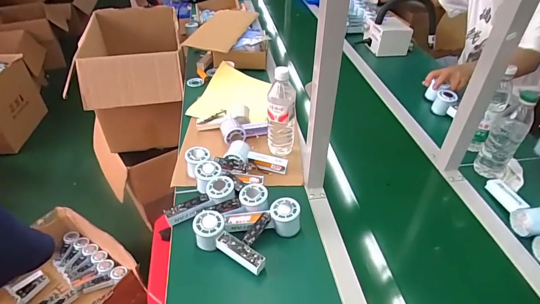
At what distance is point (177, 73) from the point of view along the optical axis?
3.724ft

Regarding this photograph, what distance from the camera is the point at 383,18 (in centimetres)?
134.0

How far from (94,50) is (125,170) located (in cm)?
57.5

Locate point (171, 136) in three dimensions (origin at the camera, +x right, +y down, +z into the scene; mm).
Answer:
(-388, -62, 1317)

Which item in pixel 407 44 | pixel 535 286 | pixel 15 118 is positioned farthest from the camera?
pixel 15 118

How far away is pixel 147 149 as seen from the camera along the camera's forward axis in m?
1.358

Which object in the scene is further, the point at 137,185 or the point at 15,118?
the point at 15,118

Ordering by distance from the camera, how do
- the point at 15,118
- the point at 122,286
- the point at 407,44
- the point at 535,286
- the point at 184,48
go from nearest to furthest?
1. the point at 535,286
2. the point at 122,286
3. the point at 184,48
4. the point at 407,44
5. the point at 15,118

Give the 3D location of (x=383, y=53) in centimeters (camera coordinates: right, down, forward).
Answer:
(45.7, -39.5, 134.8)

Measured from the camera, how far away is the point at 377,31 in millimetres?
1357

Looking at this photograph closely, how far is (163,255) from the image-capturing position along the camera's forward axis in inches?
34.56

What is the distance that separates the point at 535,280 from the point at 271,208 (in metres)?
0.513

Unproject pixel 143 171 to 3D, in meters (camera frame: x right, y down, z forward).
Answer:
(-0.497, 0.076, 1.316)

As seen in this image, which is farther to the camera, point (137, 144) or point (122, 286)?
point (137, 144)

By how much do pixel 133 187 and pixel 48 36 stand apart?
5.603ft

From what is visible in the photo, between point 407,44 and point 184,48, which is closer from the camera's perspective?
point 184,48

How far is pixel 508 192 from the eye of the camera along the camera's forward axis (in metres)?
0.725

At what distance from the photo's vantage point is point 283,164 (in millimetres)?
795

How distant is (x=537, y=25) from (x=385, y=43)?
0.486m

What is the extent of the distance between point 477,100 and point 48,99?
241.8cm

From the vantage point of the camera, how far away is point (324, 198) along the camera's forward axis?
0.750 m

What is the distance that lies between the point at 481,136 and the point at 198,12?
1213mm

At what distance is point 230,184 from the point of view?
0.695 metres
